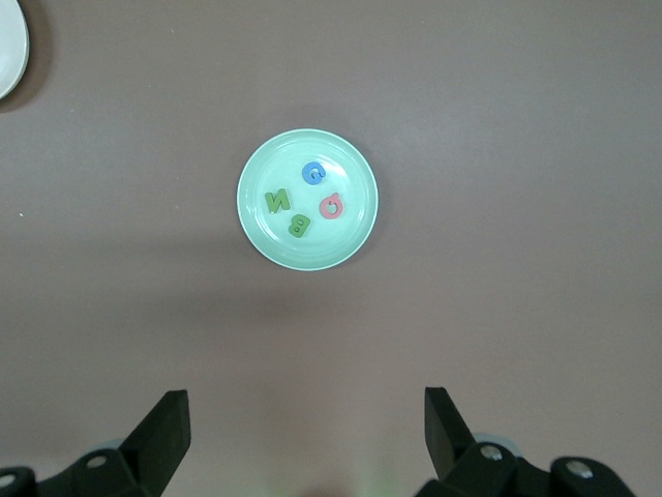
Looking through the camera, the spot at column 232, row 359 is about 63.1 centimetres away.
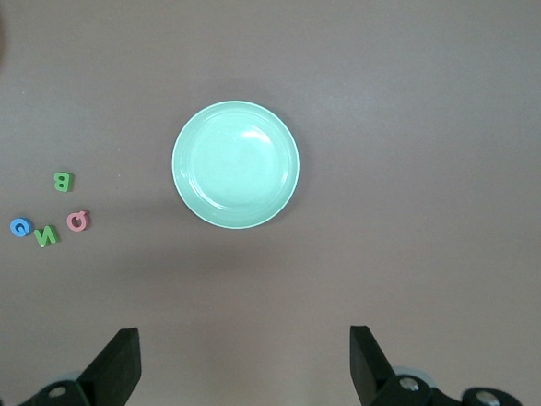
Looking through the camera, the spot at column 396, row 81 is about 55.3 centimetres away.
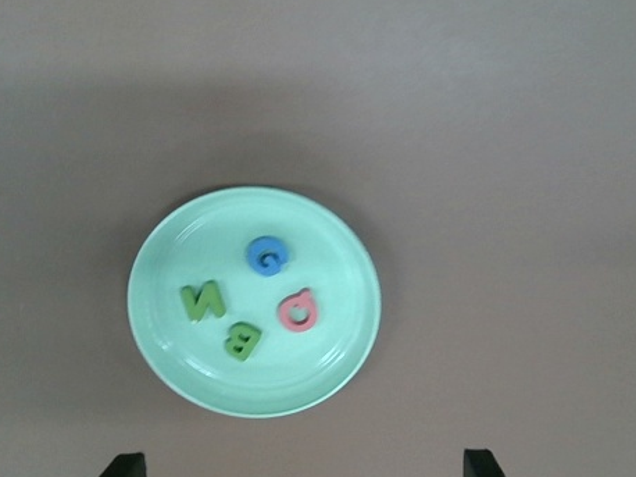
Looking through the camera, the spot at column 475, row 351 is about 46.5 centimetres away.
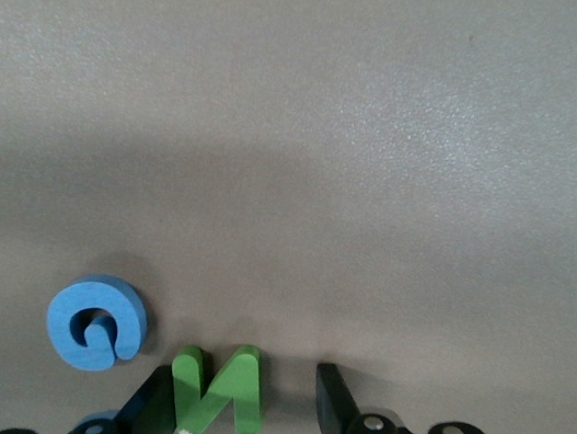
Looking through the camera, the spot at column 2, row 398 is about 15.1 centimetres away.
